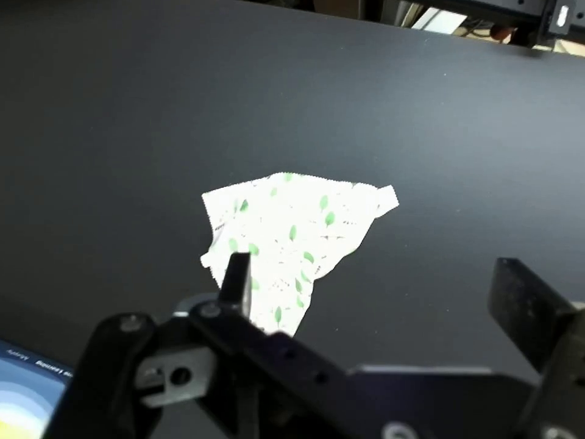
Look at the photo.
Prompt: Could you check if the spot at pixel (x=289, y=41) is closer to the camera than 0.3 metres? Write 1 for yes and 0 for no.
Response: 0

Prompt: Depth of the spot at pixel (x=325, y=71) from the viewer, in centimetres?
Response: 51.5 centimetres.

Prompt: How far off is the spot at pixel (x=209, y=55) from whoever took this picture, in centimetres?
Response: 53.1 centimetres.

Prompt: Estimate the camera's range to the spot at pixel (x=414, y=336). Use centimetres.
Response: 52.0 centimetres.

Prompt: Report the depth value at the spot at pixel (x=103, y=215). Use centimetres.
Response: 56.2 centimetres.

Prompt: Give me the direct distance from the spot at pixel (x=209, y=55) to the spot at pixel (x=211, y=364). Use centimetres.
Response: 48.5 centimetres.

